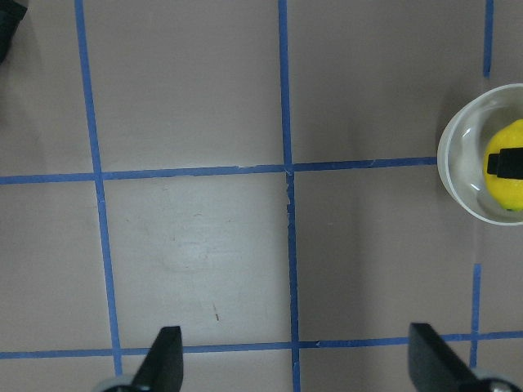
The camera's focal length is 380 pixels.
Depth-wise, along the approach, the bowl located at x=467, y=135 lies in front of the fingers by 12.7 inches.
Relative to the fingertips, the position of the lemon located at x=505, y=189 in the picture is higher.
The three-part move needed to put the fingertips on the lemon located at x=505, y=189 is 9.9 inches right, 1.4 inches up and 10.4 inches forward.
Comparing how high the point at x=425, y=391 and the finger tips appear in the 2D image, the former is lower.
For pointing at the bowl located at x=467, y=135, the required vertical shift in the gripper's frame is up.
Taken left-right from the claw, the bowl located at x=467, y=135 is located 9.3 inches right.
